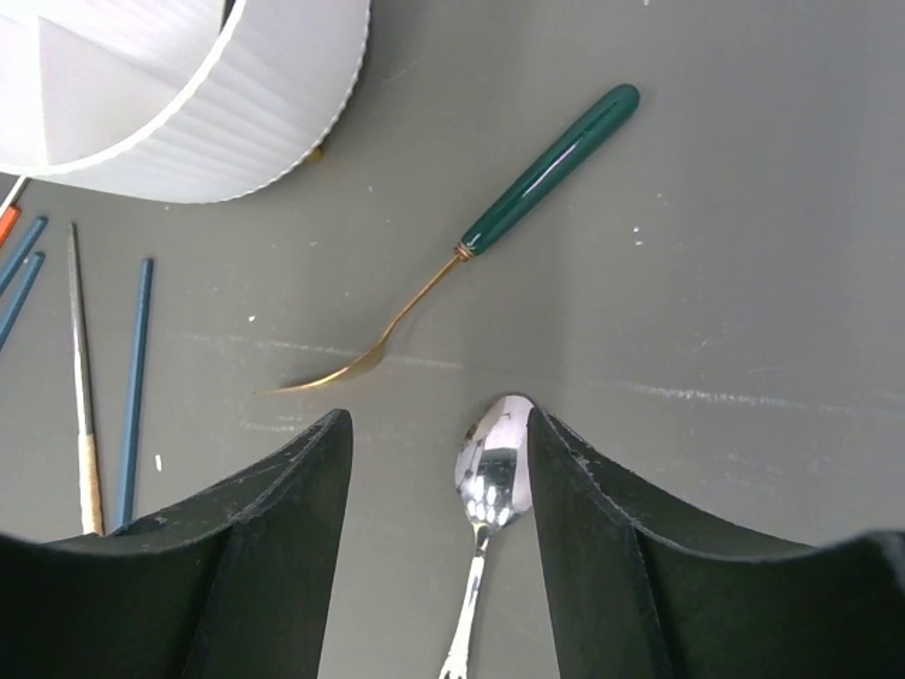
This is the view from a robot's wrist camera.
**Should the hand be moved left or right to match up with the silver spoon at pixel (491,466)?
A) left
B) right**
B)

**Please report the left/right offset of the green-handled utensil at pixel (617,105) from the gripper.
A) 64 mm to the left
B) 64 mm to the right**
B)

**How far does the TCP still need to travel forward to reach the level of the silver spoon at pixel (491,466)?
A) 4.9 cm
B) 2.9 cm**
B)

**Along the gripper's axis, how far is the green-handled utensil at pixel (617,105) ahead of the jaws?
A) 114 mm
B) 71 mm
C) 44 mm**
A)

